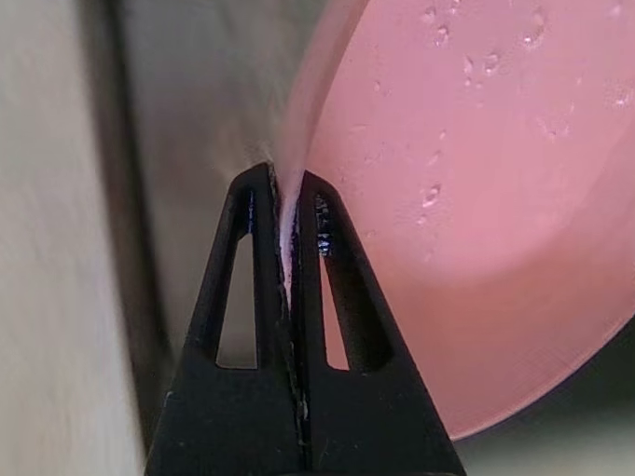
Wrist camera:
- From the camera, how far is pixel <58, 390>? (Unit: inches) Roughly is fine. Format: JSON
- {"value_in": 11}
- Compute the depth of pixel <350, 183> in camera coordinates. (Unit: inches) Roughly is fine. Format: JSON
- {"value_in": 6}
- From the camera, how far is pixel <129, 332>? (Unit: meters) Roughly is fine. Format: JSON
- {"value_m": 0.29}
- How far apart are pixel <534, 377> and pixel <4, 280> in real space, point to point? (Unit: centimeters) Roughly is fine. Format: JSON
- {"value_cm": 22}
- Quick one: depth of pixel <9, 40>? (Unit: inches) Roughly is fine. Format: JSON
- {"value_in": 10}
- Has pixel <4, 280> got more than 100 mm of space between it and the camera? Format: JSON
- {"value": true}
